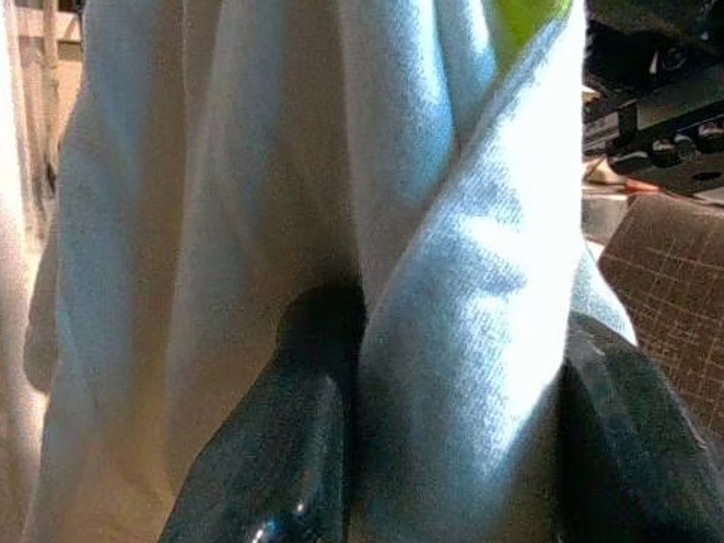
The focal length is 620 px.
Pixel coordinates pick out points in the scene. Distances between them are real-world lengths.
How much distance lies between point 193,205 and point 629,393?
7.0 cm

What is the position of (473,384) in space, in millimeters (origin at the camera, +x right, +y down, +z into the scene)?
(12, 12, 66)

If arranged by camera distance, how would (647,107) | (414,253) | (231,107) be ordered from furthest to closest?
(647,107) > (231,107) > (414,253)

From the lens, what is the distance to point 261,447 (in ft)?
0.206

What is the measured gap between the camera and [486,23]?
0.067 m

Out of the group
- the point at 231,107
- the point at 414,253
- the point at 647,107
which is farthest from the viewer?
the point at 647,107

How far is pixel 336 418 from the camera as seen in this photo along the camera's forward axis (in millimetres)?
67

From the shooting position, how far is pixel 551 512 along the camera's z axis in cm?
7.1

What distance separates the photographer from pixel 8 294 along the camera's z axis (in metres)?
0.229

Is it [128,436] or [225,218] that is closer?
[225,218]

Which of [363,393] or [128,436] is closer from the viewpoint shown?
[363,393]

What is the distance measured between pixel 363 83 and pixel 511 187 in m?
0.020

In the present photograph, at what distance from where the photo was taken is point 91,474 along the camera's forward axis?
134 mm

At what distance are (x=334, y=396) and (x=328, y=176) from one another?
1.31 inches

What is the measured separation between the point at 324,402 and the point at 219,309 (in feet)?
0.138

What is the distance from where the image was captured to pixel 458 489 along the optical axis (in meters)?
0.067

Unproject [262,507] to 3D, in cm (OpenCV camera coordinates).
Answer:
(-0.9, 2.2, 5.8)

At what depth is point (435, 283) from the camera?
6.5cm

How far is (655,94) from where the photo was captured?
12.0 cm

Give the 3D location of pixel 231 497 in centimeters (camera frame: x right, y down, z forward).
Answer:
(-1.2, 2.2, 5.9)

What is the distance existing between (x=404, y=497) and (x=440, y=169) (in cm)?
3.7

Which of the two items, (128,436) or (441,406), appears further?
(128,436)

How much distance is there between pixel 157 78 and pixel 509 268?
0.244 feet
